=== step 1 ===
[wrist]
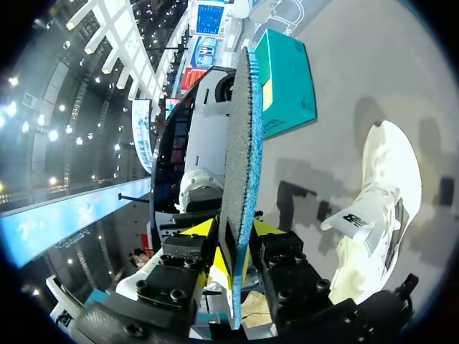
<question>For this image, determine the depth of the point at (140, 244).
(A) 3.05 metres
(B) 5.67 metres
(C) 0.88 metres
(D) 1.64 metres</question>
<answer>(B) 5.67 metres</answer>
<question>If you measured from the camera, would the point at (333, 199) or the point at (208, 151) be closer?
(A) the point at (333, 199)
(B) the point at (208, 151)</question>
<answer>(A) the point at (333, 199)</answer>
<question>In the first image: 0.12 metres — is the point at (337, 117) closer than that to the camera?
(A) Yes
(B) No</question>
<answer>(B) No</answer>
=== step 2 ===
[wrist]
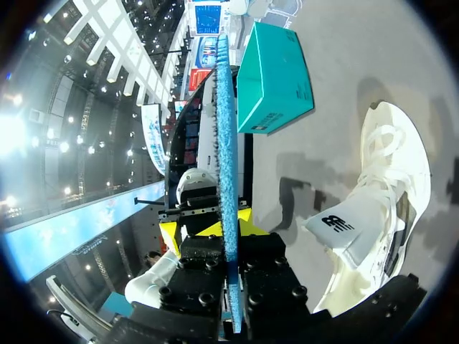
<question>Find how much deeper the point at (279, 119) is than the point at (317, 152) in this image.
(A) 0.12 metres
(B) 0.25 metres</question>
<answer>(A) 0.12 metres</answer>
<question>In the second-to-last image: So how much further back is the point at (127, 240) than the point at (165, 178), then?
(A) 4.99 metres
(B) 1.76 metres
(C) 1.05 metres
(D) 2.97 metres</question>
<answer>(D) 2.97 metres</answer>
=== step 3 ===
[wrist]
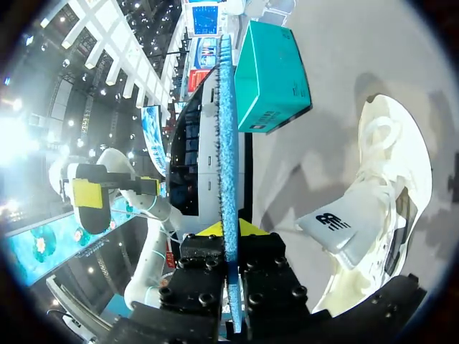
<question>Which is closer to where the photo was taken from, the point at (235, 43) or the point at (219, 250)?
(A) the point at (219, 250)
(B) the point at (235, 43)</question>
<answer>(A) the point at (219, 250)</answer>
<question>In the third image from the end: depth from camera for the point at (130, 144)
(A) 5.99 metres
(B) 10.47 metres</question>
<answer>(A) 5.99 metres</answer>
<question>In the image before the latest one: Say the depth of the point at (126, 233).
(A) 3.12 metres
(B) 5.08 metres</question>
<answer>(B) 5.08 metres</answer>
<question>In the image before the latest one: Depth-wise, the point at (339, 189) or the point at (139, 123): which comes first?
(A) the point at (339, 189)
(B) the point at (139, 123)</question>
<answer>(A) the point at (339, 189)</answer>
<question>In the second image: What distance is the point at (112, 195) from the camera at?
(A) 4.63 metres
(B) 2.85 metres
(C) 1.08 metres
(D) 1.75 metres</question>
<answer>(A) 4.63 metres</answer>
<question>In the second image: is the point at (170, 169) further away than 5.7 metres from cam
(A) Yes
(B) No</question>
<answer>(B) No</answer>
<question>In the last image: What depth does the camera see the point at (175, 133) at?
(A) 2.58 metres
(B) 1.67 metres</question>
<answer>(A) 2.58 metres</answer>
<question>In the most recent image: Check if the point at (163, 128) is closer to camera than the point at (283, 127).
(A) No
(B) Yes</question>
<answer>(A) No</answer>
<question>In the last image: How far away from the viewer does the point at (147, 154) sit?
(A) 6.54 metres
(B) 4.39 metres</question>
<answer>(A) 6.54 metres</answer>
